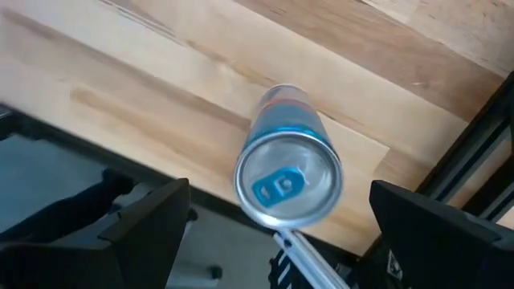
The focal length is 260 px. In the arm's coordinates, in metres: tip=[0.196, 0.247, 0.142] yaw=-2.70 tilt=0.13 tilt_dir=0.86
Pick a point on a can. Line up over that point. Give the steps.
Can: pixel (287, 175)
Going straight down, the gripper lands at: (288, 174)
Error right in the image ≈ 0.000 m
Error up in the image ≈ -0.001 m
Image right, in the arm's axes = (cos(yaw), sin(yaw)) = (cos(-2.70), sin(-2.70)) = (-0.904, -0.427)
Image up, in the arm's axes = (-sin(yaw), cos(yaw)) = (0.427, -0.904)
Move = error right · image right + error up · image up = 0.000 · (-0.904, -0.427) + (-0.001) · (0.427, -0.904) = (0.000, 0.001) m
New position = tip + move = (0.196, 0.247) + (0.000, 0.001) = (0.196, 0.248) m
Length of the move = √(0.000² + 0.001²) = 0.001 m
Lined up already (within 0.02 m)? 0.001 < 0.02, so yes
